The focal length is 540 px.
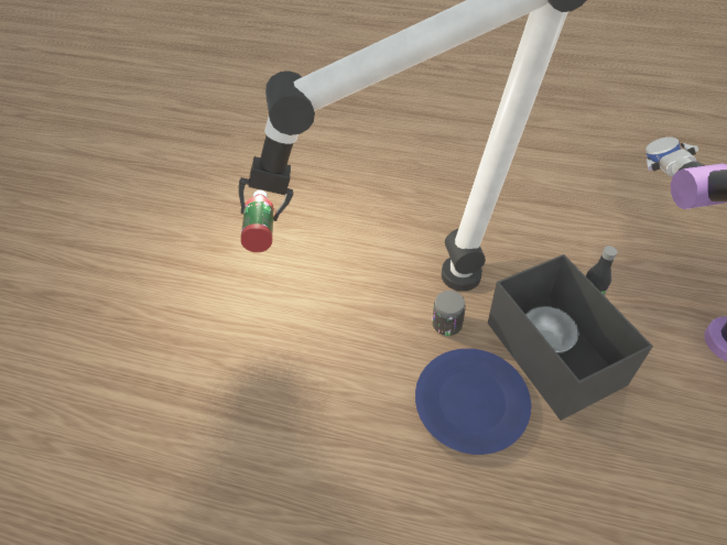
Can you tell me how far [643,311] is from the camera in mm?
1414

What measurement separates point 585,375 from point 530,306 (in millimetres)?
229

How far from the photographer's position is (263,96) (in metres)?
2.161

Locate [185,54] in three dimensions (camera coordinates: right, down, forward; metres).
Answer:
(-0.783, -0.962, 2.404)

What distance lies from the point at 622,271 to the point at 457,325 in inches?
20.98

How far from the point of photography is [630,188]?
1.726 metres

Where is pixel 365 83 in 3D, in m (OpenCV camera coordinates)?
(0.003, -0.350, 0.996)

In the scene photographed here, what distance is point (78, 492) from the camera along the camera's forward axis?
118.4cm

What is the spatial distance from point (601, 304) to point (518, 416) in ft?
1.071

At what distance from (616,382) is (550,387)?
151mm

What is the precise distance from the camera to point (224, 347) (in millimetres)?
1401

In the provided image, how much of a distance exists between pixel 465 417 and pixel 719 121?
1.572 meters

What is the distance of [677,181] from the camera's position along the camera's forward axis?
4.184ft

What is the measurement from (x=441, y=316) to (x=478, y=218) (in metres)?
0.257

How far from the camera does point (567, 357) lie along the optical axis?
133.2cm

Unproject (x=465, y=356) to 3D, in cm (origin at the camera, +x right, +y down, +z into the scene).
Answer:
(25.1, 20.6, 133.7)

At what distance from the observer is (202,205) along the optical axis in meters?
1.753

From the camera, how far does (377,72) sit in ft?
3.215
